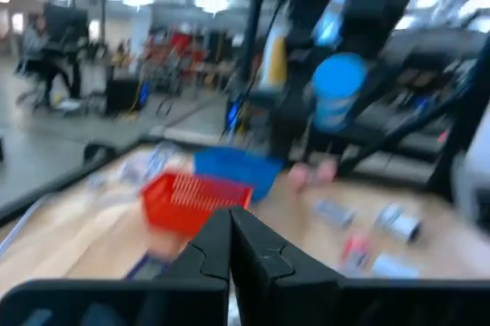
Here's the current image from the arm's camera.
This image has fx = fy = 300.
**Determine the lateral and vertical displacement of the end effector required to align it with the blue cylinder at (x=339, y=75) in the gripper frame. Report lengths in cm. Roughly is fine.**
12 cm to the right; 4 cm up

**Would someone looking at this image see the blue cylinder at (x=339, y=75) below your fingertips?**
no

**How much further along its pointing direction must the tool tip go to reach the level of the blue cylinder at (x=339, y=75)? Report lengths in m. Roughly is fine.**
0.19 m

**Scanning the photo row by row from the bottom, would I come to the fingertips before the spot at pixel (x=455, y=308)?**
no

